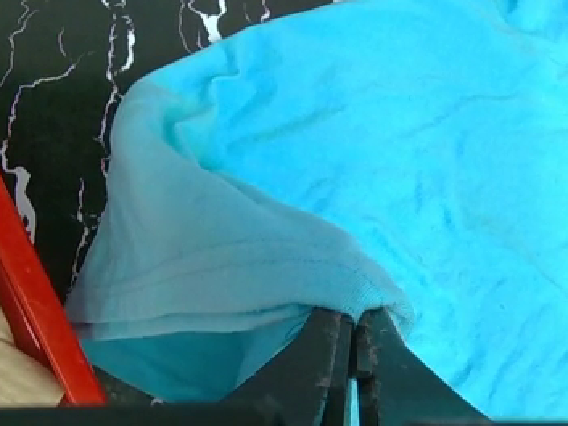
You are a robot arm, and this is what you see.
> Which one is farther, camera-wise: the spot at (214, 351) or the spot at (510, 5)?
The spot at (510, 5) sits farther back.
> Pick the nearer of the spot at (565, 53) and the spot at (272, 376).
Pretty sure it's the spot at (272, 376).
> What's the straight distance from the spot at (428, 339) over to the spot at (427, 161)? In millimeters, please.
Best guess: 127 mm.
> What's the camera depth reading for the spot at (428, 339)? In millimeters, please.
Looks like 425 mm.
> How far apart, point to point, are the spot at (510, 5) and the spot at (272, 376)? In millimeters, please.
About 468 mm, straight-line.
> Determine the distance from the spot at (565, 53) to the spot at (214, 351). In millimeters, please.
I get 363 mm.
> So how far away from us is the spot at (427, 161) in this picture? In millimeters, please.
Maybe 444 mm.
